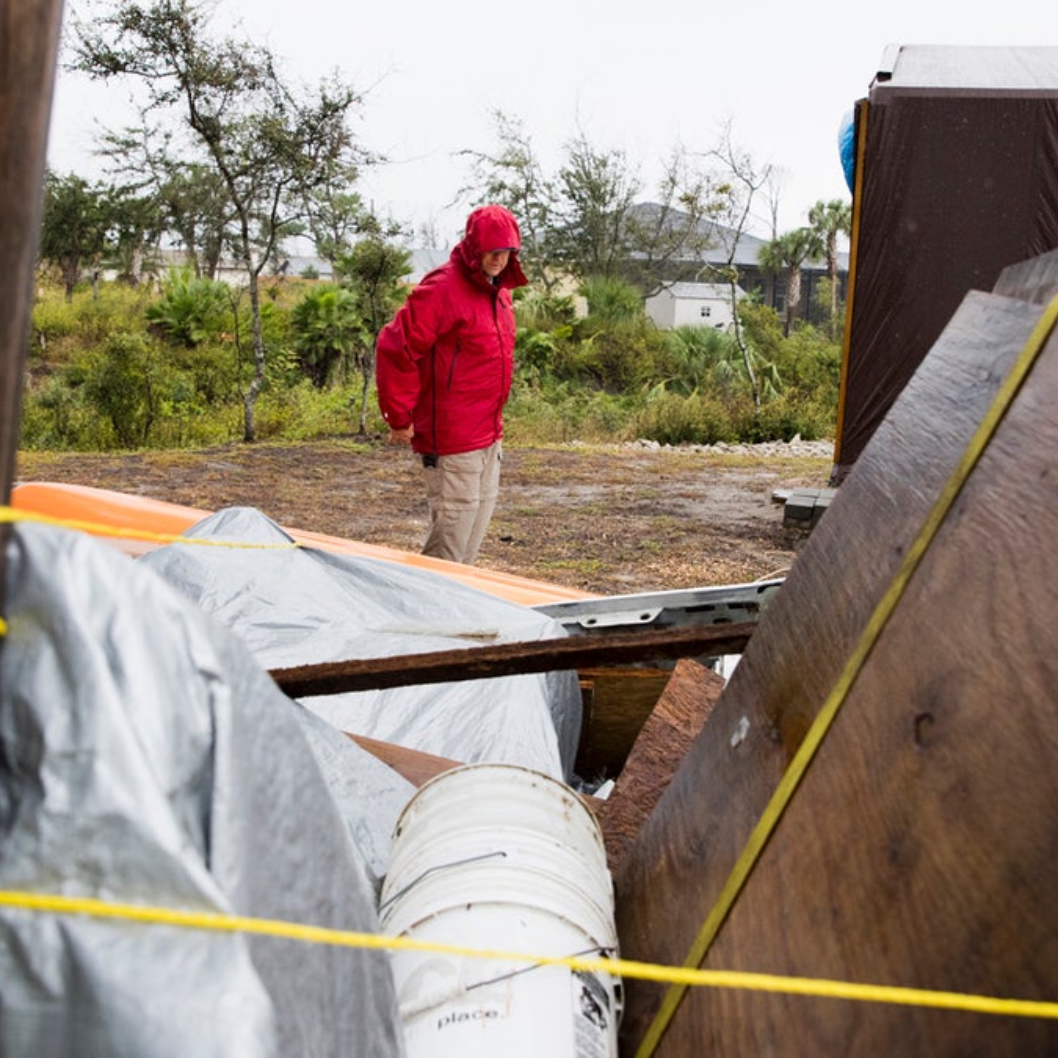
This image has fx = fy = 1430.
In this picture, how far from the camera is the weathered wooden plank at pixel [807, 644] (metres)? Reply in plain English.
1.560 m or so.
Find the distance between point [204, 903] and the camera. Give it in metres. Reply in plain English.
Point [204, 903] sits about 0.997 m away.
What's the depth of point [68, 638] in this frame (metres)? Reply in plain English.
0.984 m, roughly.
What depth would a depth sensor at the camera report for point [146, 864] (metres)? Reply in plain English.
Close to 0.985 m.
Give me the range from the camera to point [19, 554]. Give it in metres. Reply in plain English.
That's 0.989 m.
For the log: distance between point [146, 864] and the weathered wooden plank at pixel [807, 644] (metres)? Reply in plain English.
~0.828 m
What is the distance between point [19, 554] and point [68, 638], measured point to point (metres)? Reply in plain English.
Looks like 0.068 m.
